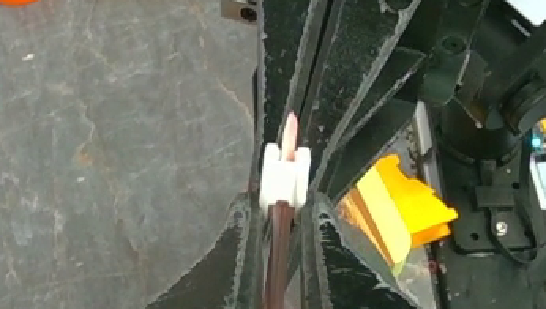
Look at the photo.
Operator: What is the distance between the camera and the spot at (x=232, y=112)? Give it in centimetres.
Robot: 57.9 centimetres.
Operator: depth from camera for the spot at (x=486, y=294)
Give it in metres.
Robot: 0.487 metres.
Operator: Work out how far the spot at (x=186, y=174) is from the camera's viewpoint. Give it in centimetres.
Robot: 55.0 centimetres.
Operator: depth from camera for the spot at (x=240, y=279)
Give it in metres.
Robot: 0.097 metres.
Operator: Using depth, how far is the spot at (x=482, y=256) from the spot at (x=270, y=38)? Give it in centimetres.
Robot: 39.1 centimetres.
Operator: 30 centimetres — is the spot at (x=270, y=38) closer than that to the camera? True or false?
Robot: True.
